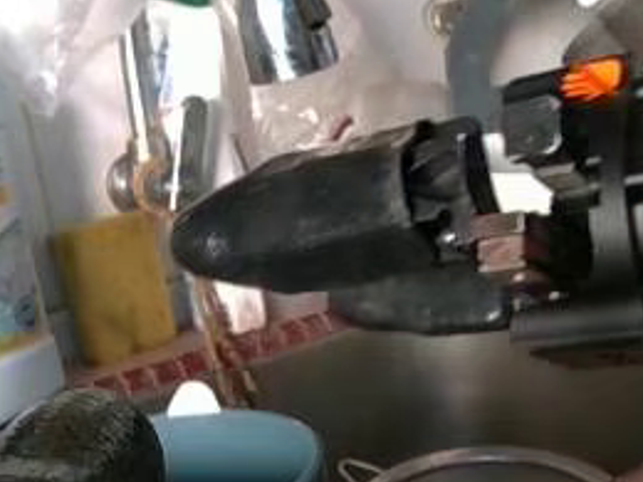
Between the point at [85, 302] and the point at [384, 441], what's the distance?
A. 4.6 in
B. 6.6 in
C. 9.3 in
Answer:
C
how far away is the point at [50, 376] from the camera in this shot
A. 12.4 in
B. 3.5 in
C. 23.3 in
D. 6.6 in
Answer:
C
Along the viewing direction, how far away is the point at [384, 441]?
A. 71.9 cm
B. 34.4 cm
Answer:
A
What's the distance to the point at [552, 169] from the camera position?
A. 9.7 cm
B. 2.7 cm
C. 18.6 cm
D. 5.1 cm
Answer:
C
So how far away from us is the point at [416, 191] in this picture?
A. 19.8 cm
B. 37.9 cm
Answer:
A
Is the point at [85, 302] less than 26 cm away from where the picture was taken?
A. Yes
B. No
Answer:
B
